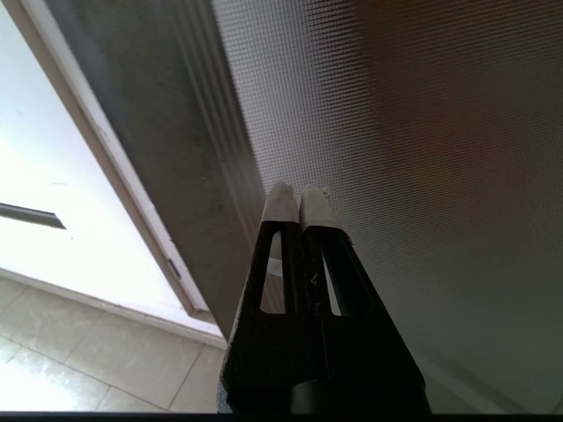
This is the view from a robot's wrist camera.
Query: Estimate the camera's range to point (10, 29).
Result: 81.7cm
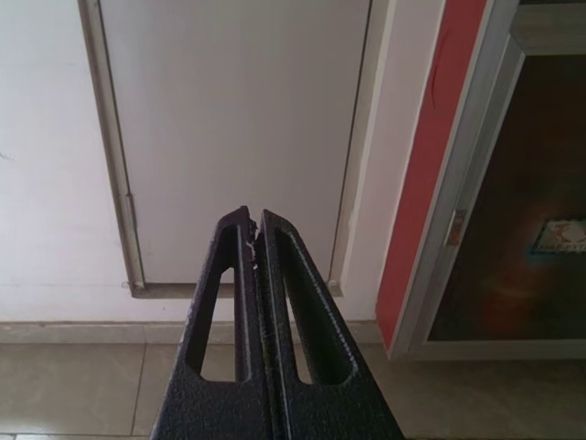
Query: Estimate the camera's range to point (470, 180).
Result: 99.7cm
